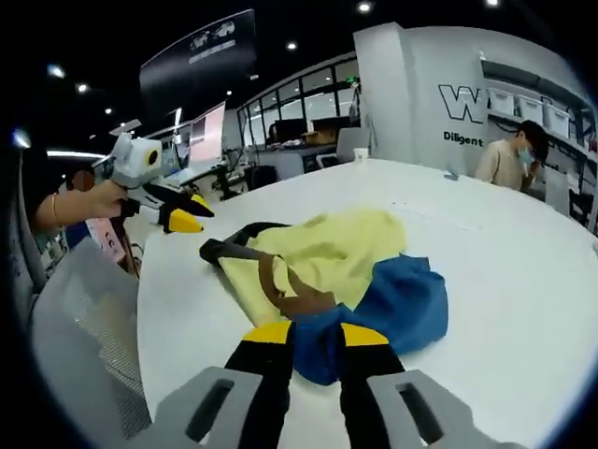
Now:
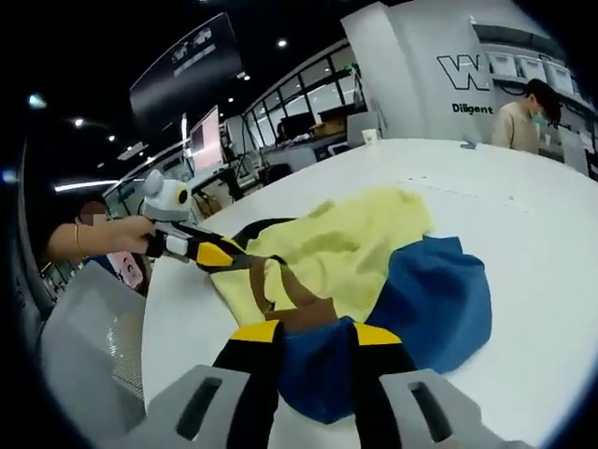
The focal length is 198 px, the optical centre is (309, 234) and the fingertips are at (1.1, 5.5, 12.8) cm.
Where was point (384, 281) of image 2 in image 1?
[368, 284]
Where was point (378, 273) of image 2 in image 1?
[364, 278]
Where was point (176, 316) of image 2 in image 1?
[176, 298]
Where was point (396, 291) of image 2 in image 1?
[377, 292]
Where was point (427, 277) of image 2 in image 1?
[401, 284]
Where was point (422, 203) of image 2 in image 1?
[402, 227]
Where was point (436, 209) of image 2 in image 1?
[413, 232]
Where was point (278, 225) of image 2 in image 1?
[276, 229]
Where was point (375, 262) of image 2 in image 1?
[360, 270]
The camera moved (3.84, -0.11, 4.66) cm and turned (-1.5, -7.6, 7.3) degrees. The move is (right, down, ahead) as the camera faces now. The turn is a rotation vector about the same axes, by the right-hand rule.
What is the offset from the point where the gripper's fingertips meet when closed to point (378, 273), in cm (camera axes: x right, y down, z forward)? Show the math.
In image 1: (364, 278)
Lens distortion: small
With the camera's turn undone = (364, 278) rotated by (1.5, 7.6, -7.3) degrees = (398, 265)
Parallax in x = 398 - 378 = 20 px
Pixels from centre = 398 - 309 = 89 px
Depth = (focal length * move right - pixels from centre * move ahead) / parallax = (198 * 3.84 - 89 * 4.66) / 20 = (760.32 - 414.74) / 20 = 345.58 / 20 = 17.3 cm
Right of the camera: about 6.4 cm
Down from the camera: about 3.6 cm
From the fingertips = (right, down, depth) - fingertips = (6.4, 3.6, 17.3) - (1.1, 5.5, 12.8) = (5.3, -1.9, 4.5) cm
Is that point where the fingertips would close? no
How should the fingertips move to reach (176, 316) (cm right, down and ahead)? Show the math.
In image 1: (176, 298)
Lens distortion: too large to triangulate
Depth: about 22.4 cm
Right of the camera: about -19.6 cm
Down from the camera: about 12.1 cm
From the fingertips = (right, down, depth) - fingertips = (-19.6, 12.1, 22.4) - (1.1, 5.5, 12.8) = (-20.7, 6.6, 9.6) cm
Is that point where the fingertips would close? no
